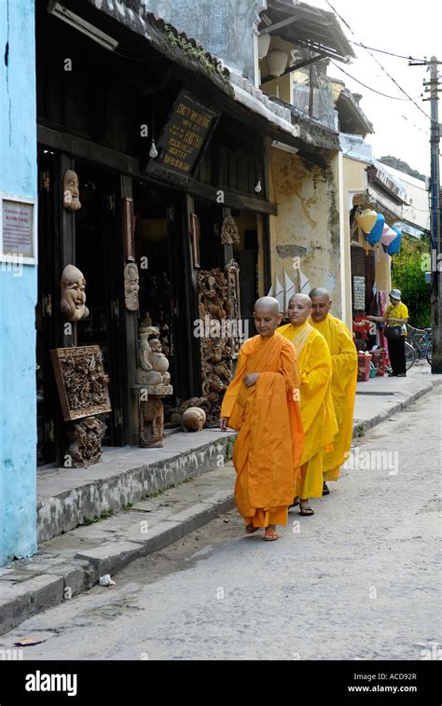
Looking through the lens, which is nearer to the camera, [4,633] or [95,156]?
[4,633]

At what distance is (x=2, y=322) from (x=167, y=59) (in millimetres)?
3705

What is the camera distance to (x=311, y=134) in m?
13.9

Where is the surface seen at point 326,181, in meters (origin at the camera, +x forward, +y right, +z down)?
(15.55, 1.73, -2.80)

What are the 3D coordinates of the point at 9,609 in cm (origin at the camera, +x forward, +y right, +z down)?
(496, -110, 134)

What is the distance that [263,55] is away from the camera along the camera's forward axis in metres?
15.0

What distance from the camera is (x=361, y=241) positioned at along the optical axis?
22594 mm

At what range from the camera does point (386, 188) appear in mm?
21141

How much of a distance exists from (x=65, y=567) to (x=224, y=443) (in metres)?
4.52

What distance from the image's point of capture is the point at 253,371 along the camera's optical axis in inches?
283

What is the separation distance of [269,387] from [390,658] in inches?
125

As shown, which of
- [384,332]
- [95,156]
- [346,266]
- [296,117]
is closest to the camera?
[95,156]

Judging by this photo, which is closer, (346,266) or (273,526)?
(273,526)

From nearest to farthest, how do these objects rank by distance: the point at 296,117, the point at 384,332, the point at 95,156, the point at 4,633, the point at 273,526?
the point at 4,633 → the point at 273,526 → the point at 95,156 → the point at 296,117 → the point at 384,332

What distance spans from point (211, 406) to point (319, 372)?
353 centimetres

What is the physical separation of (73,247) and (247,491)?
9.02ft

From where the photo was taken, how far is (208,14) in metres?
13.9

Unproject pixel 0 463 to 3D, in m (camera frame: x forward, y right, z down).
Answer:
(5.62, -1.30, 0.65)

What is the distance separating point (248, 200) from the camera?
13.6m

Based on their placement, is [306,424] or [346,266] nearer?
[306,424]

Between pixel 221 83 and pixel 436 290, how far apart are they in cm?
1409

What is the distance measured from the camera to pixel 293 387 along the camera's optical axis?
23.3 feet

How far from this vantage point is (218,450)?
991 cm
